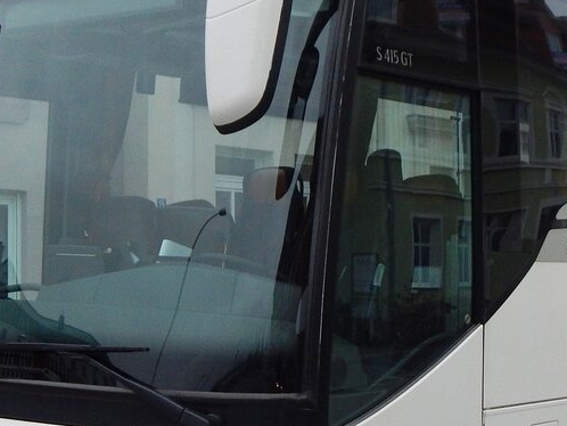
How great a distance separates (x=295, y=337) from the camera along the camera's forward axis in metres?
4.38

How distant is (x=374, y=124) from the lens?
4721 mm

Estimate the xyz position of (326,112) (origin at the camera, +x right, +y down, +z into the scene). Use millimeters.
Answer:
(144, -336, 4557)

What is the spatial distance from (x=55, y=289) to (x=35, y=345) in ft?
0.67

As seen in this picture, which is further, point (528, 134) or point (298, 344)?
point (528, 134)

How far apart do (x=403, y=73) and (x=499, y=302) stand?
1007mm

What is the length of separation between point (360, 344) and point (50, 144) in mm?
1353

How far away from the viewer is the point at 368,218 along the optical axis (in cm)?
467

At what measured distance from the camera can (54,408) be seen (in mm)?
4642

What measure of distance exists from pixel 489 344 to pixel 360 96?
1151 millimetres

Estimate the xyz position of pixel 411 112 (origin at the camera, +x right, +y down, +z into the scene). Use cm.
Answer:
(46, -36, 490)

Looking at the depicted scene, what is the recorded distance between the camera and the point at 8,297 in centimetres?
488

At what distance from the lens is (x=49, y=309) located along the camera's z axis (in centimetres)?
474

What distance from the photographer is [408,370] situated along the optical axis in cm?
477

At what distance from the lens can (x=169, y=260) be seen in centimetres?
457

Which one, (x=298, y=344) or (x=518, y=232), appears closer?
(x=298, y=344)

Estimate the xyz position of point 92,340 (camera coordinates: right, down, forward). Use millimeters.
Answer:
(-633, 425, 4592)

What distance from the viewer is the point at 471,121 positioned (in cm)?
518

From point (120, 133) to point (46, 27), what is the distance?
2.07 feet

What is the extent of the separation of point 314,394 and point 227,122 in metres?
1.02
